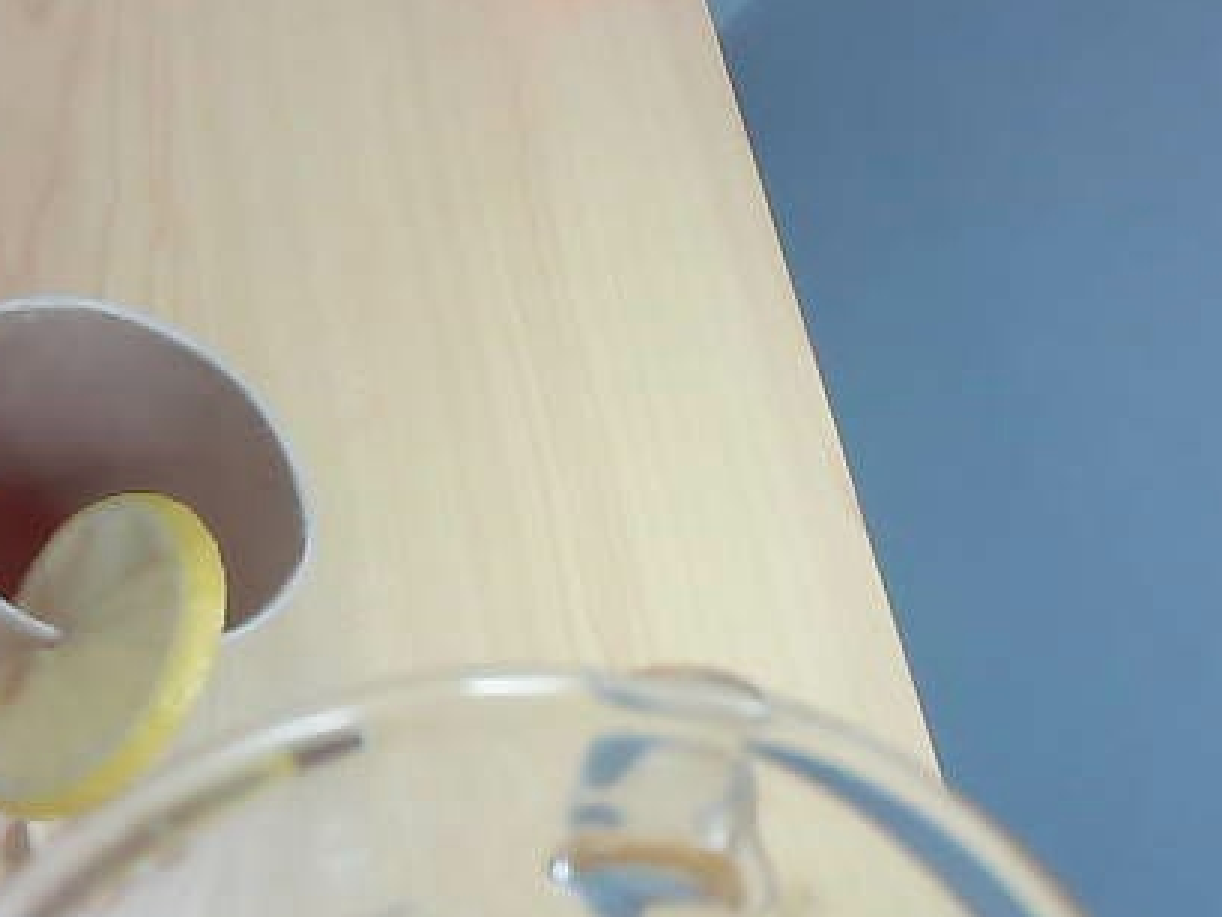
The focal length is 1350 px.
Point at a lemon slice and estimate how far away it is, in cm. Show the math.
Position in the image: (82, 712)
Endpoints: (41, 817), (167, 497)
Span in the image = √((167 − 41)² + (817 − 497)²) = 344 px
Real span ≈ 5.6 cm
Distance from the camera = focal length × real span ÷ span in the image = 1350 × 5.6 ÷ 344 = 22.0 cm
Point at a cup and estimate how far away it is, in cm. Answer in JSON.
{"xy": [55, 404], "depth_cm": 27.8}
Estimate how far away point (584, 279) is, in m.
0.57
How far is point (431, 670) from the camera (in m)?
0.41
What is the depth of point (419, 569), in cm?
42.4
